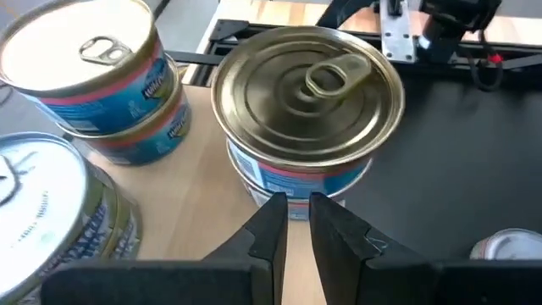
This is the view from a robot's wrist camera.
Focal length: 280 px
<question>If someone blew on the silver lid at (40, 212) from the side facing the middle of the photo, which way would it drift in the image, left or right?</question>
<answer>left</answer>
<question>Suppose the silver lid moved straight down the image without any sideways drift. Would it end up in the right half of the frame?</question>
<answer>no</answer>
